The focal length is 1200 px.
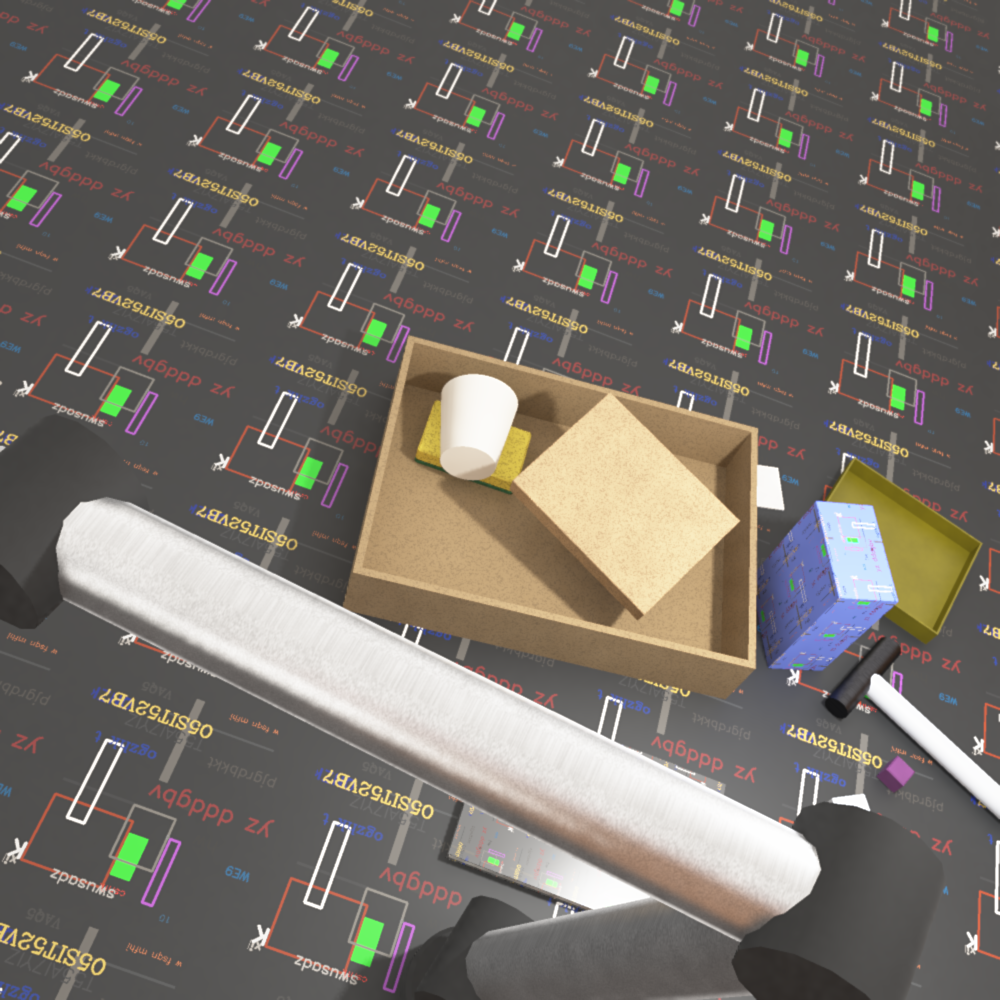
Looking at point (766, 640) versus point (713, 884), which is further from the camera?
point (766, 640)

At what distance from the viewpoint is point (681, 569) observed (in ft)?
3.862

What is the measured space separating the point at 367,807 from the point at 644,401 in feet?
1.742

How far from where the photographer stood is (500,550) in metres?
1.252

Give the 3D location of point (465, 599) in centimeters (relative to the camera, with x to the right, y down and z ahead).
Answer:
(-3.2, 9.4, 112.7)

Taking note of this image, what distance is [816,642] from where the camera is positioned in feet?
3.970

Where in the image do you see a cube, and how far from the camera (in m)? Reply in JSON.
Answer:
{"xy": [895, 774], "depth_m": 1.199}

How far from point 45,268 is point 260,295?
0.231m

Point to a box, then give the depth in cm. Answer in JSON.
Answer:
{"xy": [823, 586], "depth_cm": 115.8}

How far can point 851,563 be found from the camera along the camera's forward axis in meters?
1.153

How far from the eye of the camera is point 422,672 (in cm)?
59.8

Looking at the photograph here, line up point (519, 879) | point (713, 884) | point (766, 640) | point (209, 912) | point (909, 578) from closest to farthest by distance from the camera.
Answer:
point (713, 884) < point (209, 912) < point (519, 879) < point (766, 640) < point (909, 578)

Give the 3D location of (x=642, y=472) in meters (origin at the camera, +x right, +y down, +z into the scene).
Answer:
(0.143, -0.028, 1.201)

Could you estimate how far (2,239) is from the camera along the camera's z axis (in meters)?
1.316

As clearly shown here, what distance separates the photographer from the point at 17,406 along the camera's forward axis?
120.8 centimetres

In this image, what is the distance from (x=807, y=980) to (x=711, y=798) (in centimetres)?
9.2

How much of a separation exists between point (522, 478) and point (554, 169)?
0.590m

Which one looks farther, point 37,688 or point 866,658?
point 866,658

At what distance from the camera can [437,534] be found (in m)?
1.244
